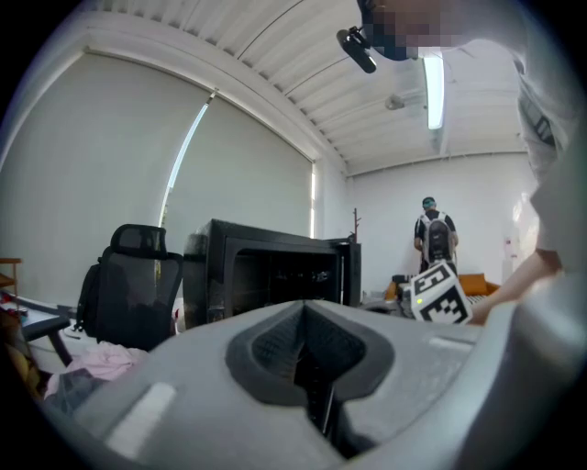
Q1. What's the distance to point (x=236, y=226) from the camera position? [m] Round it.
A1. 0.18 m.

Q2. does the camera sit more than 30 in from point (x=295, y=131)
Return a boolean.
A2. True

